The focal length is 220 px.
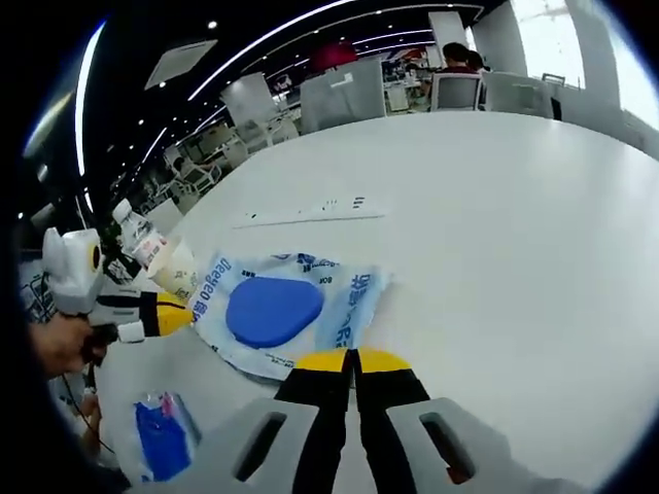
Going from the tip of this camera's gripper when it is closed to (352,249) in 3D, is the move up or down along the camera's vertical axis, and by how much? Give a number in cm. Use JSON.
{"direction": "up", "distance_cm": 5.7}

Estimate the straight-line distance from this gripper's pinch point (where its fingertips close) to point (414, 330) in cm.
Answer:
4.4

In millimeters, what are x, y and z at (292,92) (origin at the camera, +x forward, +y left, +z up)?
(2902, 969, 2716)

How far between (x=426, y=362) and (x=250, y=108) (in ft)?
17.798

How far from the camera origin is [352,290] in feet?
0.579

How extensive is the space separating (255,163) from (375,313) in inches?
31.86

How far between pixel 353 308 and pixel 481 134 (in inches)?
19.23

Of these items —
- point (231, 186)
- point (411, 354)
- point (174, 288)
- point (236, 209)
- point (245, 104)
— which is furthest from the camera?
point (245, 104)

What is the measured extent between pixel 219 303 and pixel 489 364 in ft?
0.910

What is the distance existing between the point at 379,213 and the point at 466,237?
0.364 ft

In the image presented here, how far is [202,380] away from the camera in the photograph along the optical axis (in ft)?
0.521

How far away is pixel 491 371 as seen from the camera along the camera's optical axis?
10.8cm

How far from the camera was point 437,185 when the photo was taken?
0.903 feet

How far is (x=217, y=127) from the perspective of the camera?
3.741 metres

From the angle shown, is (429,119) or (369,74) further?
(369,74)

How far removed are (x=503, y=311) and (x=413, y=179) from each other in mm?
230

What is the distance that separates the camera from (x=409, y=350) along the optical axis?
0.141 meters

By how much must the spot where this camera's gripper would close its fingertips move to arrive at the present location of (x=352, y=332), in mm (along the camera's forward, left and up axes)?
(18, 9, -2)

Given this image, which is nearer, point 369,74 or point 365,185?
point 365,185

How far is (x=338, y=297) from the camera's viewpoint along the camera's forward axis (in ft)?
0.591

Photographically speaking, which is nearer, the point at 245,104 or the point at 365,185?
the point at 365,185

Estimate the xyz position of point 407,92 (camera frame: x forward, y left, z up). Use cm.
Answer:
(233.6, -79.2, 218.7)

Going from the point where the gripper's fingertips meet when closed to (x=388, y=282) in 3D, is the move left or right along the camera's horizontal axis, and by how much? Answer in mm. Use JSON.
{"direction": "right", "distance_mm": 23}

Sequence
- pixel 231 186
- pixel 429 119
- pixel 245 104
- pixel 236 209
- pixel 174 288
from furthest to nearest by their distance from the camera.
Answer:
pixel 245 104 → pixel 231 186 → pixel 429 119 → pixel 236 209 → pixel 174 288

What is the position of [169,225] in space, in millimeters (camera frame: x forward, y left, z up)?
(1549, 1733, 240)

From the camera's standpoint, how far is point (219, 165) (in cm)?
327.9

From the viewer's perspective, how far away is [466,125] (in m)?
0.450
